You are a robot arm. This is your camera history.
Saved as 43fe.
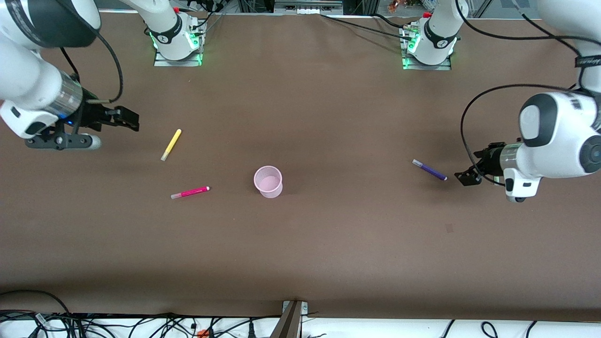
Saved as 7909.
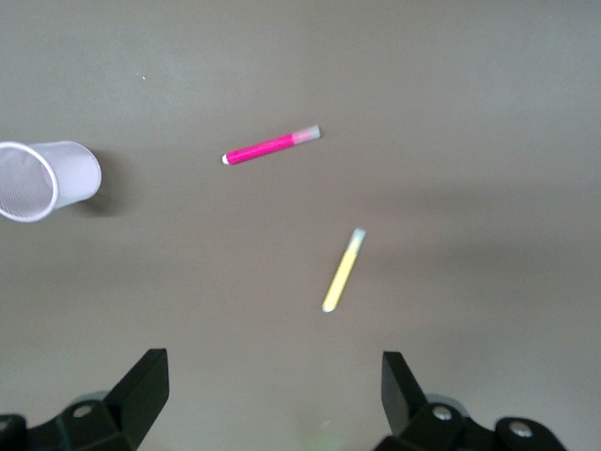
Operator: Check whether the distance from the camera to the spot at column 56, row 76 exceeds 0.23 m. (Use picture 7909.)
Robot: yes
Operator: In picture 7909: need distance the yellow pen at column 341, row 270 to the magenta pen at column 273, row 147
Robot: 0.200 m
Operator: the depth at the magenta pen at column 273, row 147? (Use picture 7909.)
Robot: 0.484 m
